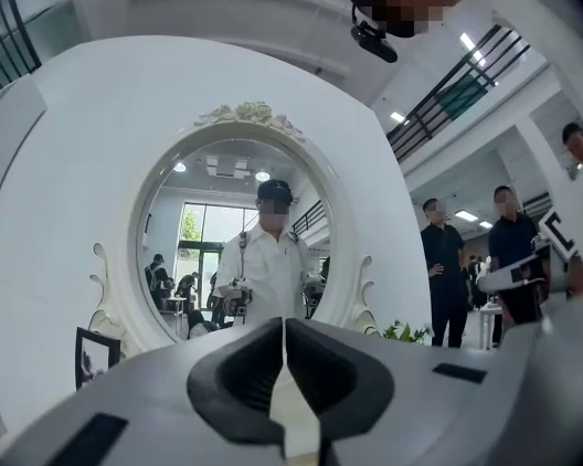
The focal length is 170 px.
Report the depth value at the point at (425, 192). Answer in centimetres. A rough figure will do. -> ~254 centimetres
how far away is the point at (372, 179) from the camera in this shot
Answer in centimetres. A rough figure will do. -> ~57 centimetres
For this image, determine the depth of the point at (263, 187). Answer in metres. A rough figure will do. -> ~0.43 metres
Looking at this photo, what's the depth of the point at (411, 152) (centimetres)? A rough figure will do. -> ~242 centimetres
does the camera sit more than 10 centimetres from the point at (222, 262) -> Yes
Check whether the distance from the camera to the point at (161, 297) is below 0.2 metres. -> No
